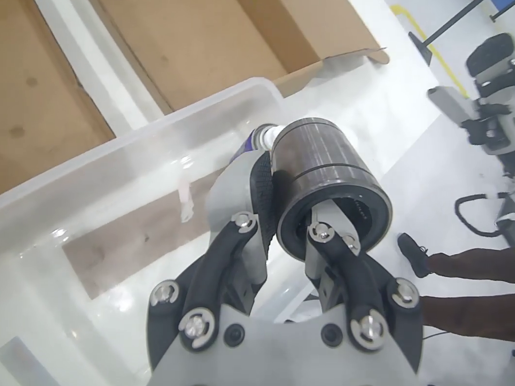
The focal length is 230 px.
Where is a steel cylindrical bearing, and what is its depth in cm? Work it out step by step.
Position in the image: (324, 166)
Endpoints: (273, 193), (376, 178)
Size in the image = √((376 − 273)² + (193 − 178)²) = 104 px
Real size ≈ 5.2 cm
Distance = focal length × real size ÷ size in the image = 230 × 5.2 ÷ 104 = 11.5 cm
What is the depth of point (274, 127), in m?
0.21
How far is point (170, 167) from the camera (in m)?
0.27
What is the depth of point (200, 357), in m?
0.06
